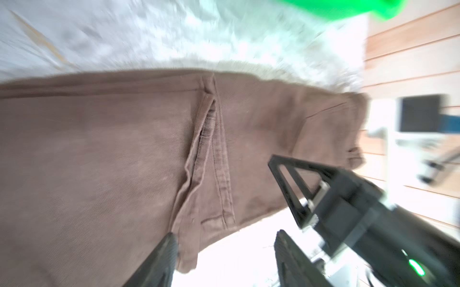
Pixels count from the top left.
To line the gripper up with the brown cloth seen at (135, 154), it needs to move ten centimetres to the left.
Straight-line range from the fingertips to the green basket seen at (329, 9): thirty-seven centimetres.
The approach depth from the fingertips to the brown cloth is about eleven centimetres.
